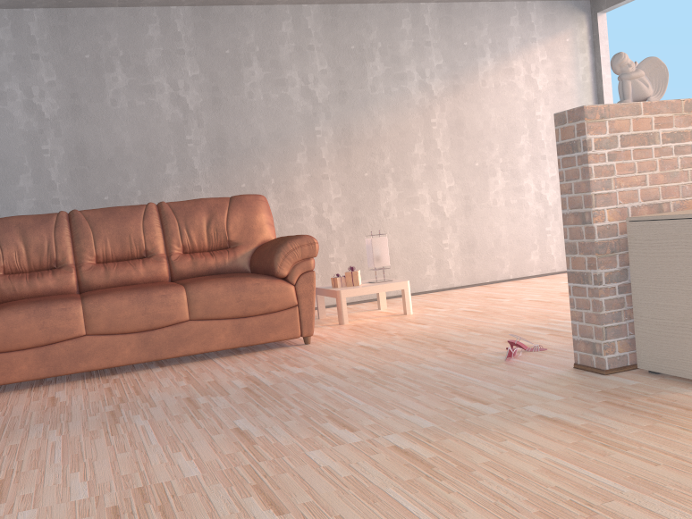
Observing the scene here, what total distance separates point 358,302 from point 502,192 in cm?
167

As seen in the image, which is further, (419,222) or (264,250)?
(419,222)

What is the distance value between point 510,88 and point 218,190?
9.15ft

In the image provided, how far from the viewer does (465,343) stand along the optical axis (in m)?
4.18

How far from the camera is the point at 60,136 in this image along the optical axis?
19.3 ft

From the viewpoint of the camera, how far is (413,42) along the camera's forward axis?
6802 mm

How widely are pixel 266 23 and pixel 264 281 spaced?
268cm

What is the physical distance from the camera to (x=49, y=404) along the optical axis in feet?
12.3

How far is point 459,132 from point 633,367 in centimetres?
411

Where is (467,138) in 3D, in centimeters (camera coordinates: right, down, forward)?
(106, -106, 699)

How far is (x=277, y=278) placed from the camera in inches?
184

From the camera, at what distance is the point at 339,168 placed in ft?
21.6

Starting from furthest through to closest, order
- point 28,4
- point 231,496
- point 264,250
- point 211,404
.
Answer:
1. point 28,4
2. point 264,250
3. point 211,404
4. point 231,496

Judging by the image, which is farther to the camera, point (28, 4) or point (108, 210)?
point (28, 4)

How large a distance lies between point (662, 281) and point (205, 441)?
1758 mm

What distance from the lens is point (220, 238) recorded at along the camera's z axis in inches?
206

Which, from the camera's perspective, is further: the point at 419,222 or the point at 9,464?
the point at 419,222

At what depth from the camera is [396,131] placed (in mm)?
6764

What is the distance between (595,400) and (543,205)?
470 centimetres

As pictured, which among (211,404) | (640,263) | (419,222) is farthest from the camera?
(419,222)

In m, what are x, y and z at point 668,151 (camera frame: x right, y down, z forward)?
(1.30, -0.43, 3.20)

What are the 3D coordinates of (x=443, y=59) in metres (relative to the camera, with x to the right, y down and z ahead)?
(0.84, -1.72, 6.90)

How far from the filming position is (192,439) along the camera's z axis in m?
2.82
